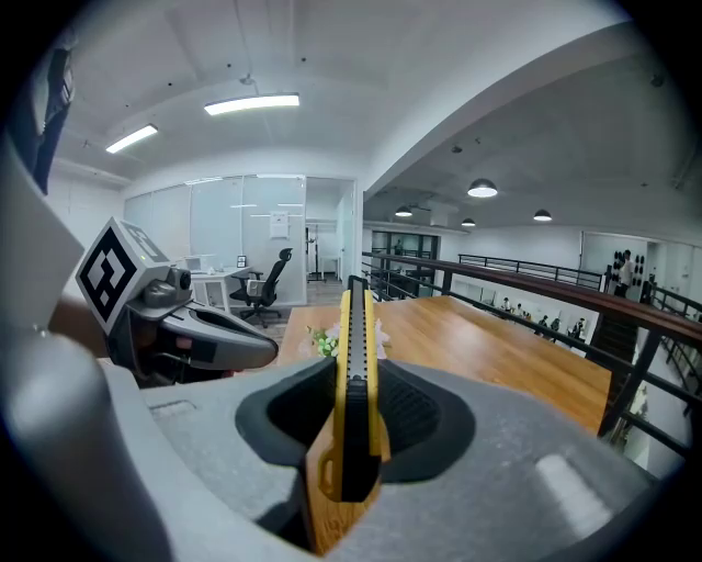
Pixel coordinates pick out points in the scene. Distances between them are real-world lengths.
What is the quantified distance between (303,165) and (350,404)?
3445mm

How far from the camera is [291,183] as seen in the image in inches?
106.25

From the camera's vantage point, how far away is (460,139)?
2.216 m

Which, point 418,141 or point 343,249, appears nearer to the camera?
point 418,141

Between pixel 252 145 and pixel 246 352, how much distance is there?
12.521 feet

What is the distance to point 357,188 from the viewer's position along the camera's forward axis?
2924 millimetres

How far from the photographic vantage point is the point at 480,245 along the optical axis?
5261 mm

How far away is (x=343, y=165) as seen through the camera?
109.62 inches

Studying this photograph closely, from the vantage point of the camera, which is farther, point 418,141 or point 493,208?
point 493,208

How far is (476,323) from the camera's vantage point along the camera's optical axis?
665mm

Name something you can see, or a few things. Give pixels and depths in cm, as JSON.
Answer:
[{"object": "knife", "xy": [357, 329], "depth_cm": 12.2}]

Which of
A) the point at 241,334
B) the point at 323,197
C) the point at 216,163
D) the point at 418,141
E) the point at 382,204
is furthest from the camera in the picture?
the point at 382,204

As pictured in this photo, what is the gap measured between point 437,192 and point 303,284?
4.947 m

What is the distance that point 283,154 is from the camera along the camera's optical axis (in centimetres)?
250.3

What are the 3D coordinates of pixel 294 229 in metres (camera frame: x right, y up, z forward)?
(-1.094, 0.854, 2.859)

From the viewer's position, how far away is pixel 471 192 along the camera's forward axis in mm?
2435

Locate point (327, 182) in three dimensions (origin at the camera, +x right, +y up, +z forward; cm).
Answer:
(-54.9, 191.5, 307.9)

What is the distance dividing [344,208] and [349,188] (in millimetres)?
508
